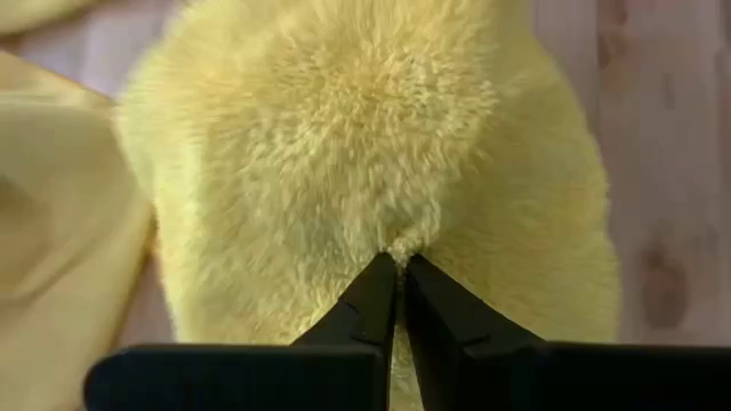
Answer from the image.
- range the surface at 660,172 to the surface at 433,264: 12.2 cm
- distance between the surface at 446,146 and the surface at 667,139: 12.1 cm
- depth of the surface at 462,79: 10.0 cm
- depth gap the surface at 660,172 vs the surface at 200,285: 4.4 cm
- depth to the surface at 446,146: 9.7 cm
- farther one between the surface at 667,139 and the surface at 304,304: the surface at 667,139
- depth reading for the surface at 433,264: 10.0 cm
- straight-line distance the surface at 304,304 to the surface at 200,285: 3.2 cm
